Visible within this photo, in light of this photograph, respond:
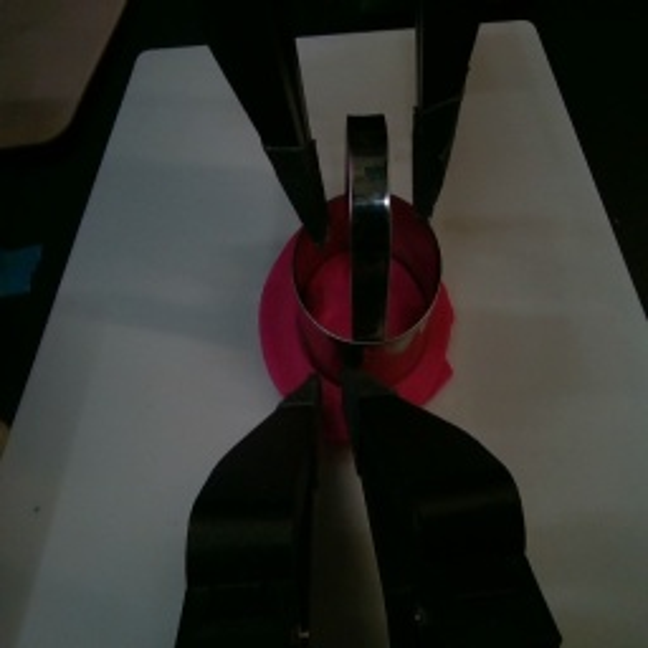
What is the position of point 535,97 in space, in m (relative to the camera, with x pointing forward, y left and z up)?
(0.241, -0.130, 0.105)

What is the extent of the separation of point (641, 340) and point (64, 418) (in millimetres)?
254

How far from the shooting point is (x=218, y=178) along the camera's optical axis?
238 mm

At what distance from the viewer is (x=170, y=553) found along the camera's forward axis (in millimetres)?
151

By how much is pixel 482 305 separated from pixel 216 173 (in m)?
0.162

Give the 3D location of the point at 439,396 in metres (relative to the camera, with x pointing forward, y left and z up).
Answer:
(0.163, -0.047, -0.022)

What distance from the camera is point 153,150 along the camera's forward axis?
0.250 metres

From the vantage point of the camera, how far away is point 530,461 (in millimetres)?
153

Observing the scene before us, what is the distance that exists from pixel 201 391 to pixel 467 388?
0.383 feet

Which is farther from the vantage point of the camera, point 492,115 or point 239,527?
point 492,115

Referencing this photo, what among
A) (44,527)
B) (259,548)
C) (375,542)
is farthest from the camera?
(44,527)

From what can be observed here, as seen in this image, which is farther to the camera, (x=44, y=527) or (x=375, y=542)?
(x=44, y=527)

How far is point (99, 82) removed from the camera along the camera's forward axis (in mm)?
287

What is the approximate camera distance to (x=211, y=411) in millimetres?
175

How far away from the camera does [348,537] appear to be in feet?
0.466

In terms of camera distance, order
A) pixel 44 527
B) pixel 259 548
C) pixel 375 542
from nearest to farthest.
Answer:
pixel 259 548 < pixel 375 542 < pixel 44 527

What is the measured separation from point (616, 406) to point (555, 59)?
18.4cm

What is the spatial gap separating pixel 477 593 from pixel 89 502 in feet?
0.506

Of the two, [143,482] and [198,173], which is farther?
[198,173]

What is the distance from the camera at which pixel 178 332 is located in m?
0.193

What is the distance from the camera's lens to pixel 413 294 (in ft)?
0.491

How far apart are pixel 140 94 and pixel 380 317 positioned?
0.241 metres

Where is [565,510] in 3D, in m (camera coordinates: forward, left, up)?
(0.145, -0.090, -0.052)
